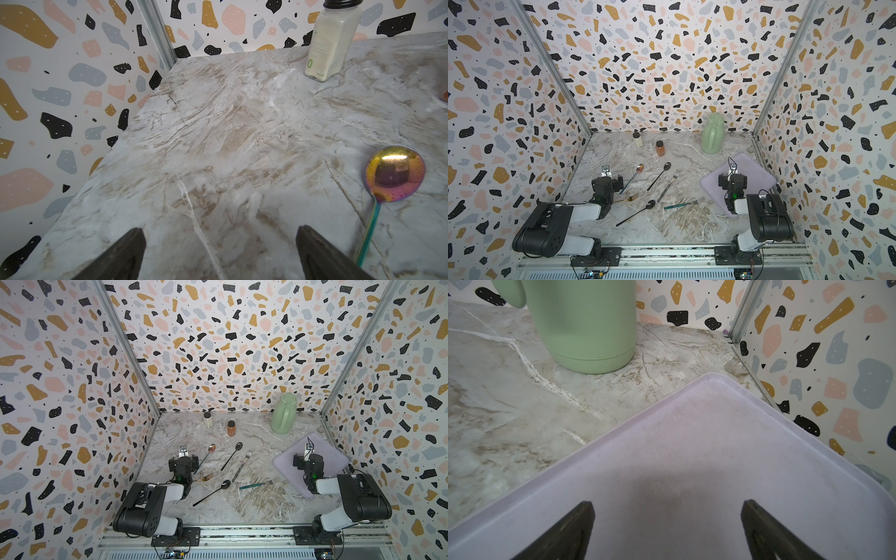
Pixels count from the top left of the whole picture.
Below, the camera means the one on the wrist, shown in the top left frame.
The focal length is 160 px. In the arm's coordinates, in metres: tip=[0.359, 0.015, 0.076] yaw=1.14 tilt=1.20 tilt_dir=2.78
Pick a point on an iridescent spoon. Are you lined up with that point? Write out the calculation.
Iridescent spoon: at (395, 174)
Where the gripper would land if lowered vertically: (233, 254)
Gap right in the image ≈ 0.156 m
Gap up in the image ≈ 0.052 m
Image right, in the arm's axes = (cos(yaw), sin(yaw)) = (cos(1.14), sin(1.14)) = (0.418, 0.909)
Image up, in the arm's axes = (-sin(yaw), cos(yaw)) = (-0.909, 0.418)
Move = gap right · image right + gap up · image up = 0.156 · (0.418, 0.909) + 0.052 · (-0.909, 0.418) = (0.018, 0.164) m
New position = tip + move = (0.359, 0.015) + (0.018, 0.164) = (0.377, 0.179) m
Distance to move = √(0.018² + 0.164²) = 0.165 m
Lined up (within 0.02 m)? 0.165 ≥ 0.02, so no
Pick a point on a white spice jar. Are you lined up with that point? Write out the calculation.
White spice jar: at (332, 44)
Where the gripper would land if lowered vertically: (233, 254)
Gap right in the image ≈ 0.158 m
Gap up in the image ≈ 0.219 m
Image right, in the arm's axes = (cos(yaw), sin(yaw)) = (cos(1.14), sin(1.14)) = (0.418, 0.909)
Image up, in the arm's axes = (-sin(yaw), cos(yaw)) = (-0.909, 0.418)
Move = gap right · image right + gap up · image up = 0.158 · (0.418, 0.909) + 0.219 · (-0.909, 0.418) = (-0.133, 0.235) m
New position = tip + move = (0.359, 0.015) + (-0.133, 0.235) = (0.226, 0.250) m
Distance to move = √((-0.133)² + 0.235²) = 0.270 m
Lined up (within 0.02 m)? 0.270 ≥ 0.02, so no
